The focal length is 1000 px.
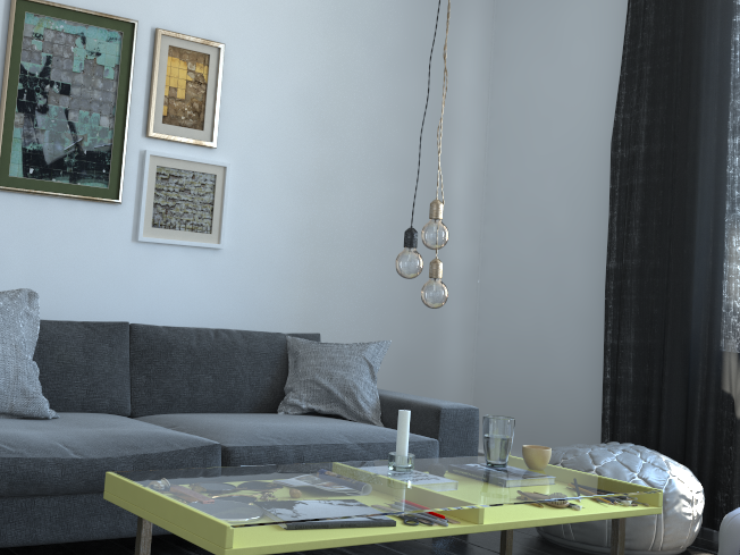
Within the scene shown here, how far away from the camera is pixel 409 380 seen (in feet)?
17.6

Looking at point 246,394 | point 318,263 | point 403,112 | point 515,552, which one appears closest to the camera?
point 515,552

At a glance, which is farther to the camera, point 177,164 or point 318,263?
point 318,263

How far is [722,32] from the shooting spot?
4.37m

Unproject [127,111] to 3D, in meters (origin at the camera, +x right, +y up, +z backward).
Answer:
(-1.06, 0.73, -4.32)

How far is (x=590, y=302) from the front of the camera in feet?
16.5

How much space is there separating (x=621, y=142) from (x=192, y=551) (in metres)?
2.74

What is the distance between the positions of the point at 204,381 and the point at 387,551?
1.05m

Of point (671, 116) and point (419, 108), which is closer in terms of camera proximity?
point (671, 116)

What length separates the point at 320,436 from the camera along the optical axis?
3.64 meters

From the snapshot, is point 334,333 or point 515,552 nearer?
point 515,552

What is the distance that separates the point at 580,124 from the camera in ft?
16.9

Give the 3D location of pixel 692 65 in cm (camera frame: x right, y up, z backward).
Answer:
(145, 95, -449)

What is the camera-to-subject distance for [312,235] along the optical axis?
4.96 meters

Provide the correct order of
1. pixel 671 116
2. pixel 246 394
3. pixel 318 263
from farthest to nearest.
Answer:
pixel 318 263, pixel 671 116, pixel 246 394

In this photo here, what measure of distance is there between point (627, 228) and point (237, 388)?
6.36 ft

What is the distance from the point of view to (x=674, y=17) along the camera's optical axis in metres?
4.57

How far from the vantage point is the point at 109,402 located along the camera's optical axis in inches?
152

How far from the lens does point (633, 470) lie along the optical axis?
378cm

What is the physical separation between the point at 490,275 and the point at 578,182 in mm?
766

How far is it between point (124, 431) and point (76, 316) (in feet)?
3.54

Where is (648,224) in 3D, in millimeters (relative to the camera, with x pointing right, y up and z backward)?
(1273, 247, -4610)

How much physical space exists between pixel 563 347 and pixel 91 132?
2559 mm
